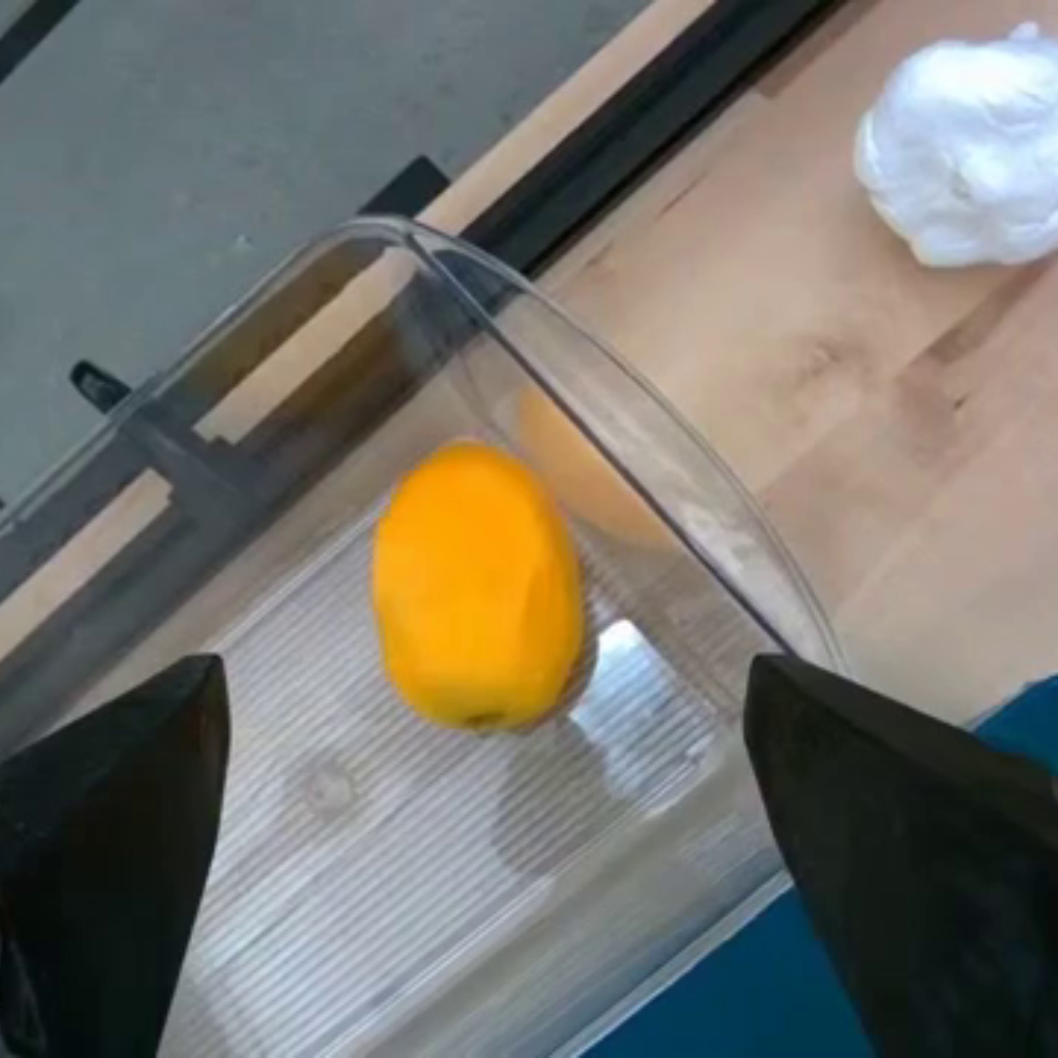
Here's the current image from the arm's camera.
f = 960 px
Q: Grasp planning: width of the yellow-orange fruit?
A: 5.3 cm.
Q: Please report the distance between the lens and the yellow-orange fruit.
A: 22.8 cm.
